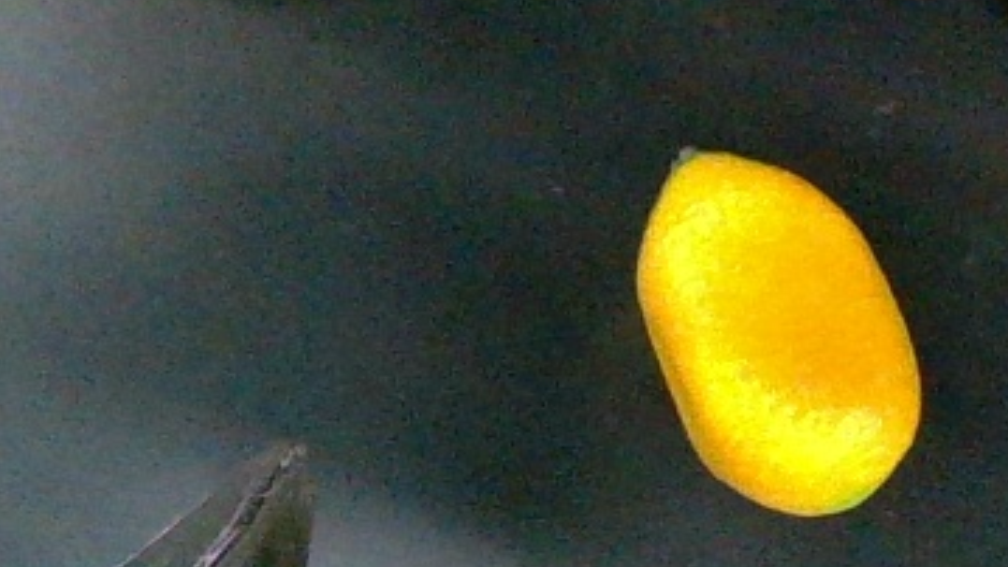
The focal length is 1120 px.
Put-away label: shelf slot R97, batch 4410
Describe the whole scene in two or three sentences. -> A single yellow lemon rests on a dark, plain surface on the right side of the view. A dark, pointed tip, likely part of the gripper, pokes in from the bottom left. The image is grainy, and the surface looks paler and hazier toward the left.
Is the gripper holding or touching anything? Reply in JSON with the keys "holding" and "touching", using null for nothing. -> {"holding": null, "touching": null}
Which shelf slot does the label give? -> Slot R97
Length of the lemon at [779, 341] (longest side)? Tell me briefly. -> In real life, the lemon at [779, 341] is about 7.9 centimeters long.
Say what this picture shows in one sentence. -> A yellow lemon lies on a dark surface, with the tip of what looks like a gripper finger at the bottom edge.
